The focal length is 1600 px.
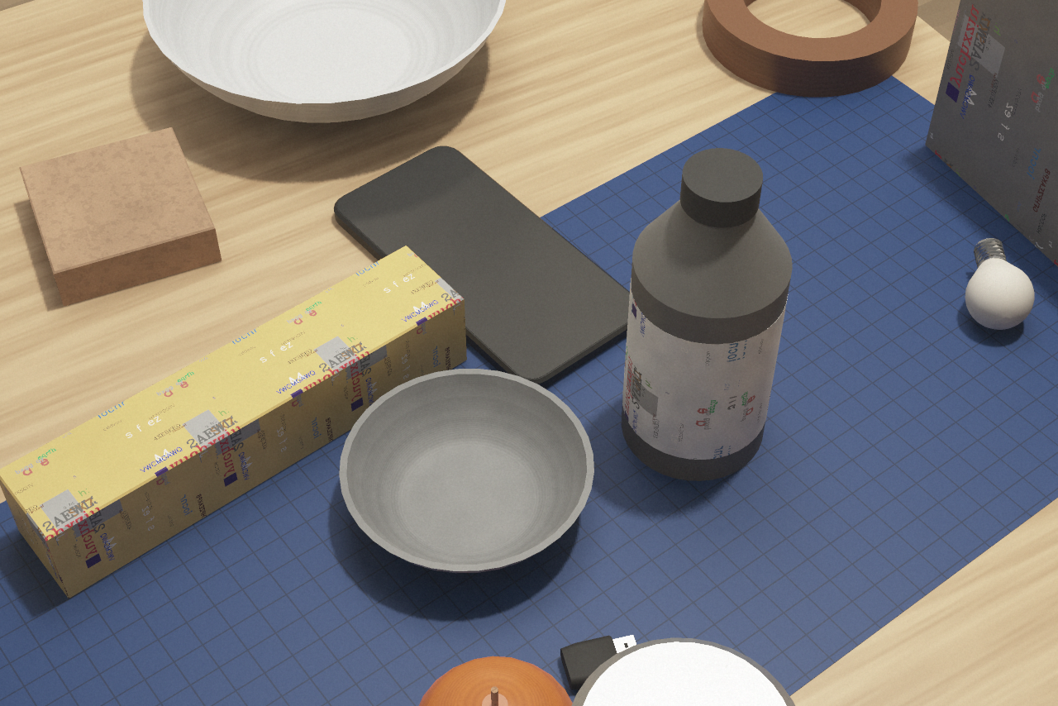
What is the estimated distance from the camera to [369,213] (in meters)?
0.783

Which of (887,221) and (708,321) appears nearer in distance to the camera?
(708,321)

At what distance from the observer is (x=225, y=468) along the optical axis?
0.660 metres

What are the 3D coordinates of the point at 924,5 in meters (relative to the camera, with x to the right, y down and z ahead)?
(0.598, -0.526, 2.417)

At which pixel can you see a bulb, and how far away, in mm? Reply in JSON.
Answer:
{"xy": [998, 288], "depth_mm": 722}

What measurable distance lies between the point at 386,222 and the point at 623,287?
0.399ft

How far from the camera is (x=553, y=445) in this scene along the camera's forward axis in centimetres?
67.9

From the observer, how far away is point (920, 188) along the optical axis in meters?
0.807

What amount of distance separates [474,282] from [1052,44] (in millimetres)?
283

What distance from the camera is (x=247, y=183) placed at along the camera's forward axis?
81.0 centimetres

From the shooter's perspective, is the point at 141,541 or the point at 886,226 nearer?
the point at 141,541

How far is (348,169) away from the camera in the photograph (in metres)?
0.817

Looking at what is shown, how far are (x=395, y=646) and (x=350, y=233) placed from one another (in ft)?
0.765

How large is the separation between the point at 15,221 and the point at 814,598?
0.430 metres

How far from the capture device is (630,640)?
625mm

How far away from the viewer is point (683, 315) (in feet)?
2.004

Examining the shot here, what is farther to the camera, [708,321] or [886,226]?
[886,226]

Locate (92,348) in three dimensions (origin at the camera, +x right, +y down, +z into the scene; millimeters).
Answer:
(-201, -2, 735)
